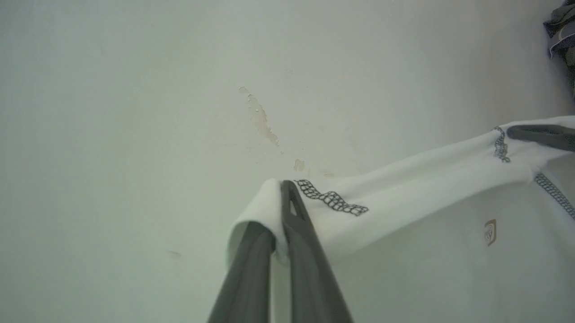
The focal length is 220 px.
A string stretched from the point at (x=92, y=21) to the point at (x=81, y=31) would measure 1.5 cm.
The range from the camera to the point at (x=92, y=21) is 21.6 cm.
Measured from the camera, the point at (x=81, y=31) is 21.3 cm away.
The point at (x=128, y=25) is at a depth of 22.4 cm.
